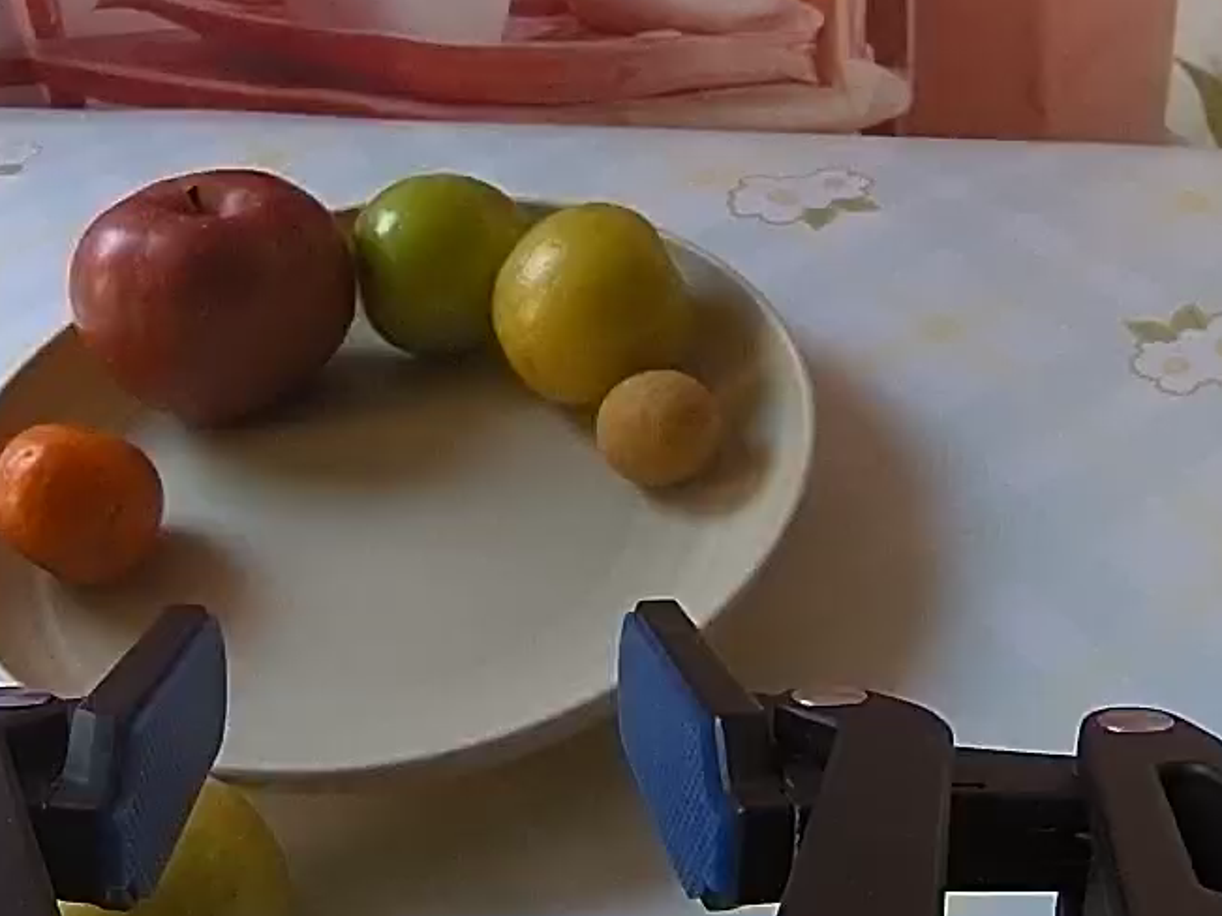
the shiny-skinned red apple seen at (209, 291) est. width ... 6.8 centimetres
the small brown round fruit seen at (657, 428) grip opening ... 2.7 centimetres
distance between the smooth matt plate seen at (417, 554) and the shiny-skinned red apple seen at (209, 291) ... 8.0 centimetres
